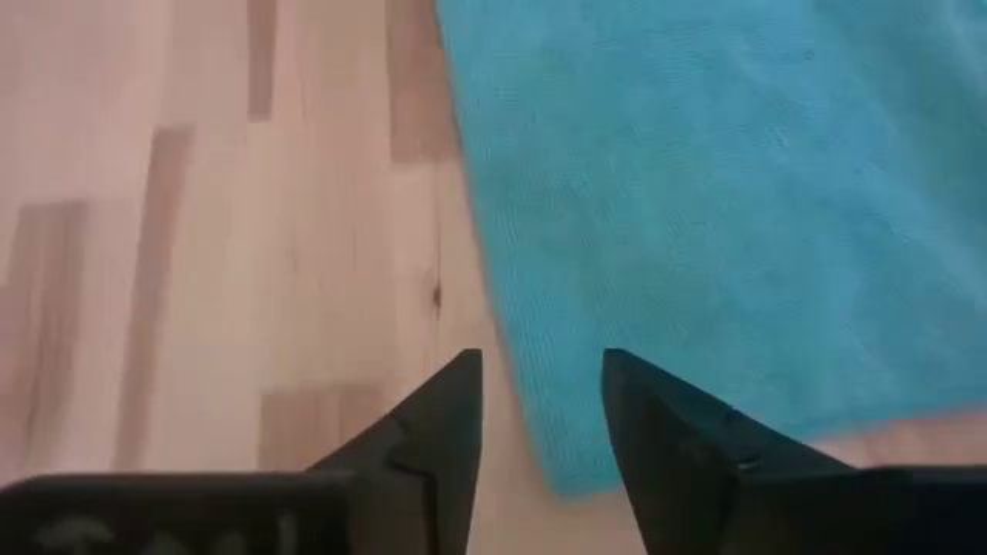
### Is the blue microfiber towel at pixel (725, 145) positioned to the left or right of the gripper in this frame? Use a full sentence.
Relative to the end effector, the blue microfiber towel at pixel (725, 145) falls on the right.

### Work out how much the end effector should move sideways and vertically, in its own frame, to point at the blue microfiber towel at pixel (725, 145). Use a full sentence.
The in-plane displacement from the gripper axis to the blue microfiber towel at pixel (725, 145) amounts to 72mm right and 38mm up.

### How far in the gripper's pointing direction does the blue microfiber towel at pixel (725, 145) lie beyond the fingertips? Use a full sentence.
The remaining forward travel before the fingers are even with the blue microfiber towel at pixel (725, 145) is 89mm.

